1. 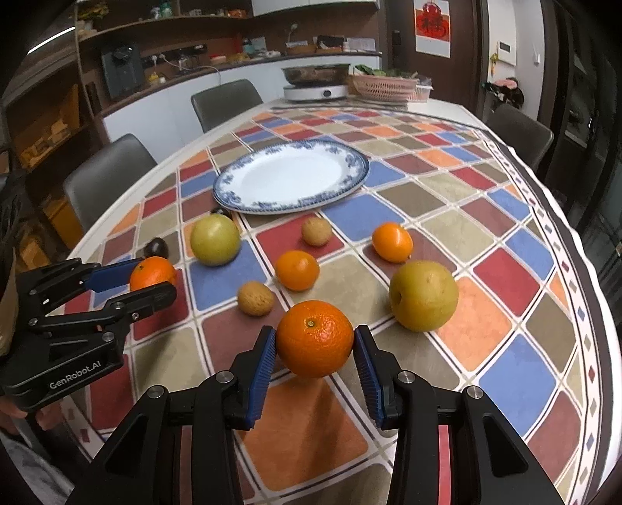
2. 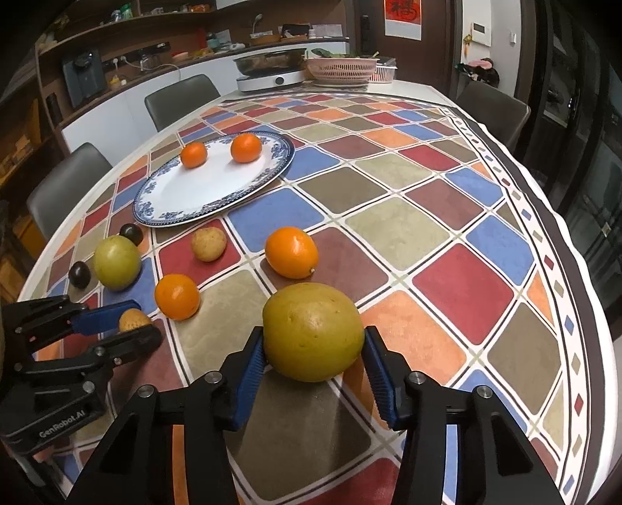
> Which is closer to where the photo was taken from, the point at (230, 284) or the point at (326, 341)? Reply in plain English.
Of the point at (230, 284) and the point at (326, 341), nearest the camera position is the point at (326, 341).
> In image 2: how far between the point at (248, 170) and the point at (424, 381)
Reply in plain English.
The point at (248, 170) and the point at (424, 381) sit about 10.6 in from each other.
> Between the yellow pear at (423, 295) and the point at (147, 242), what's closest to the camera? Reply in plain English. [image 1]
When the yellow pear at (423, 295) and the point at (147, 242) are compared by distance to the camera, the closer is the yellow pear at (423, 295).
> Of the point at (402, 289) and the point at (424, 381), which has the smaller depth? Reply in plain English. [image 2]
Checking the point at (402, 289) against the point at (424, 381), the one with less depth is the point at (424, 381).
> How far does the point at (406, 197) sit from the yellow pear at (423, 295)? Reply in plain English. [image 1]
The vector from the yellow pear at (423, 295) to the point at (406, 197) has a length of 6.9 in.
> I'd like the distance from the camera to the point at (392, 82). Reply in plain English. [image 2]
The point at (392, 82) is at a depth of 28.1 in.
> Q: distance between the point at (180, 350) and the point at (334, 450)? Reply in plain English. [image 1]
The actual distance between the point at (180, 350) and the point at (334, 450) is close to 5.3 in.
